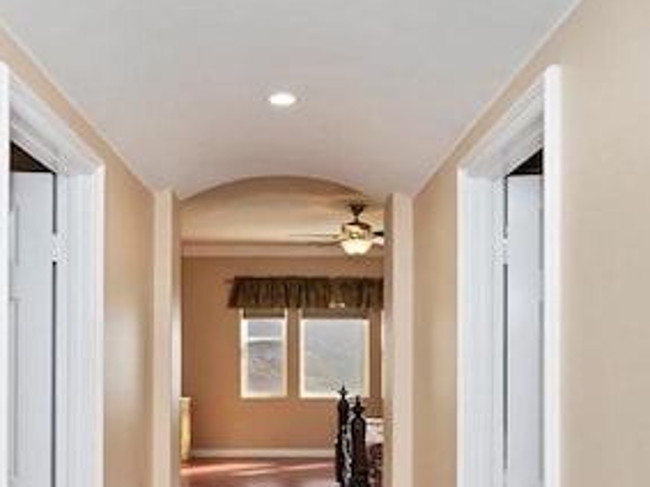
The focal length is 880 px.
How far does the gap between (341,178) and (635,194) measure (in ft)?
9.25

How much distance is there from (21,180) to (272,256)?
307 inches

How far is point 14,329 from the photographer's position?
9.59ft

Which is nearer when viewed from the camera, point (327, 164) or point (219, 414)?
point (327, 164)

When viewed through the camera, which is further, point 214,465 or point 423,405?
point 214,465

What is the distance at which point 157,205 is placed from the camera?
4.43 m

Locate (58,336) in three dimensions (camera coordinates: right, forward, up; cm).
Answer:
(-91, 297, -32)

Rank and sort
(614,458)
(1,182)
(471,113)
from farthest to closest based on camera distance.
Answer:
1. (471,113)
2. (1,182)
3. (614,458)

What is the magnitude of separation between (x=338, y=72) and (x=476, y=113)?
520 mm

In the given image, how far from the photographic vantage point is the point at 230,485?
8706 mm

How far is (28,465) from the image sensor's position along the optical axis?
288 centimetres

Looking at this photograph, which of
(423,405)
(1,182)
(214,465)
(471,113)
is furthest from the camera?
(214,465)

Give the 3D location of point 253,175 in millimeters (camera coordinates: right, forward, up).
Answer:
(-362, 4477, 334)

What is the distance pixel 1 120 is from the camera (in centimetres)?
204

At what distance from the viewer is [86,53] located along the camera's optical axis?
7.77 feet

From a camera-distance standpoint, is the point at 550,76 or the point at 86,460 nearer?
the point at 550,76

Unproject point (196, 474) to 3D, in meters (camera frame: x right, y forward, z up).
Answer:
(-1.41, 9.39, -2.52)

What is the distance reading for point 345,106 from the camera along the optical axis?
10.0ft

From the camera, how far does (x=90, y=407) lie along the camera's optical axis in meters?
2.98

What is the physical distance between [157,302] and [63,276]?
1.34m

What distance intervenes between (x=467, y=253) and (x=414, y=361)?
124cm

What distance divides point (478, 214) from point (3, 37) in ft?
5.75

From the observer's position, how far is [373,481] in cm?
695
